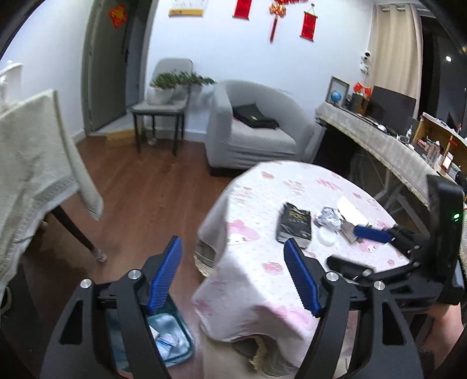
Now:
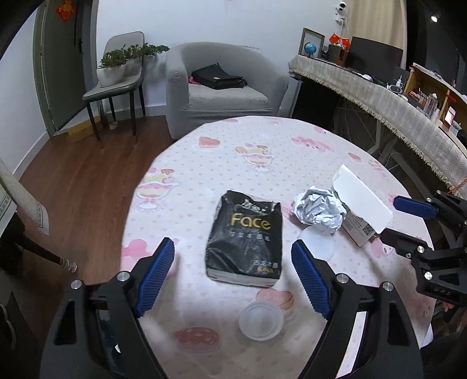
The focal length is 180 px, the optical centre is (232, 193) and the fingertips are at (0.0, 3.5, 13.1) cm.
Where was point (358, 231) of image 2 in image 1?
[350, 233]
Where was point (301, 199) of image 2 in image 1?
[320, 212]
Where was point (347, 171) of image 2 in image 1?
[344, 201]
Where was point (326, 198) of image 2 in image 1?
[333, 211]
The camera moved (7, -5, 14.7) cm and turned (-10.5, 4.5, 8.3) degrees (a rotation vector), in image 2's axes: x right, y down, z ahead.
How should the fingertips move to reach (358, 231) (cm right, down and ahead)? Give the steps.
Match in image 1: (350, 233)
Lens distortion: large, but it mostly cancels out here
With the camera's turn undone = (350, 233) rotated by (10.5, -4.5, -8.3) degrees = (331, 183)
Shift in y = 183 - 231 = -48 px
Pixels from centre = 183 - 193 = -10 px
Depth = (focal length * move down - pixels from centre * move ahead) / shift = (180 * (-5) - (-10) * 14.7) / (-48) = (-900 - (-147)) / (-48) = -753 / (-48) = 15.7 cm
Right of the camera: about 13.8 cm
Down from the camera: about 4.2 cm
From the fingertips = (right, down, depth) - fingertips = (13.8, 4.2, 15.7) - (0.0, 3.5, 13.1) = (13.8, 0.7, 2.6) cm
Would closing now pinch that exact spot? no
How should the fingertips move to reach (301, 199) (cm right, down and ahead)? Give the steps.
Match in image 1: (320, 212)
Lens distortion: small
With the camera's turn undone = (320, 212) rotated by (10.5, -4.5, -8.3) degrees = (303, 167)
Shift in y = 167 - 199 = -32 px
Pixels from centre = 167 - 193 = -26 px
Depth = (focal length * move down - pixels from centre * move ahead) / shift = (180 * (-5) - (-26) * 14.7) / (-32) = (-900 - (-382.2)) / (-32) = -517.8 / (-32) = 16.2 cm
Right of the camera: about 6.6 cm
Down from the camera: about 0.6 cm
From the fingertips = (right, down, depth) - fingertips = (6.6, 0.6, 16.2) - (0.0, 3.5, 13.1) = (6.6, -2.9, 3.1) cm
Would closing now pinch that exact spot? no
